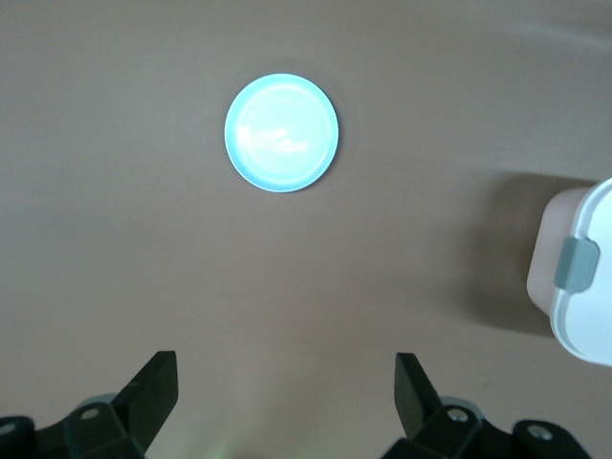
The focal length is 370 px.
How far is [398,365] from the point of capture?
148 mm

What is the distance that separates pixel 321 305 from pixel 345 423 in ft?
0.747

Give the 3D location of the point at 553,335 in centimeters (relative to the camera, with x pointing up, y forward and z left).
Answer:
(-16.8, 60.8, -40.4)

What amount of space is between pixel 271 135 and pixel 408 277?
33.0cm

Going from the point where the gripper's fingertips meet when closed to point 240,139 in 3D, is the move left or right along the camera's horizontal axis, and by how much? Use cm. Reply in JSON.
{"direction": "left", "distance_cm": 10.3}

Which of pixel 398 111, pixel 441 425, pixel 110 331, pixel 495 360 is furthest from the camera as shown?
pixel 110 331

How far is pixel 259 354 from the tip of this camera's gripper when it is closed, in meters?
0.540

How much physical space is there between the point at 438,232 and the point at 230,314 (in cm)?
38.8

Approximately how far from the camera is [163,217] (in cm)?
65.7

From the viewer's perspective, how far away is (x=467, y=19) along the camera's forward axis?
555 mm

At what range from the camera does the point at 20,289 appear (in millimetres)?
713

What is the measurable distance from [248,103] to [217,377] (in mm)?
494

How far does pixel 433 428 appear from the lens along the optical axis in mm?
100

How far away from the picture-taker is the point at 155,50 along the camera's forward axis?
2.022ft

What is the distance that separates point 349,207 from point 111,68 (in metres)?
0.472

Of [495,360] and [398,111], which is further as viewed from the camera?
[495,360]

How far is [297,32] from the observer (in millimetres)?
587

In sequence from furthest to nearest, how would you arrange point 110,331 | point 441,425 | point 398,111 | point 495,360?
point 110,331
point 495,360
point 398,111
point 441,425

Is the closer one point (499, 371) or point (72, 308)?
point (499, 371)

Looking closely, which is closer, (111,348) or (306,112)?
(306,112)

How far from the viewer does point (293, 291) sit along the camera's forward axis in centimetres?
64.9

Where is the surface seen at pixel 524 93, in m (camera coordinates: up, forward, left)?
(0.214, 0.560, -0.329)

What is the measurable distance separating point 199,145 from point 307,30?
25.7 centimetres

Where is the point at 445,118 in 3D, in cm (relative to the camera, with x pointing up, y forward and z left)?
(18.1, 57.9, -21.4)

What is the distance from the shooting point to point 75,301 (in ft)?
2.308

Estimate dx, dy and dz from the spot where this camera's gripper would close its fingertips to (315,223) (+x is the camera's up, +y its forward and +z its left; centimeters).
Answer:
(8.0, 46.3, -2.0)

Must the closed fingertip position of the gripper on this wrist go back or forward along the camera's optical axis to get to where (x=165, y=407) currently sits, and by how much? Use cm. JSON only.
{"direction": "back", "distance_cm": 2.5}
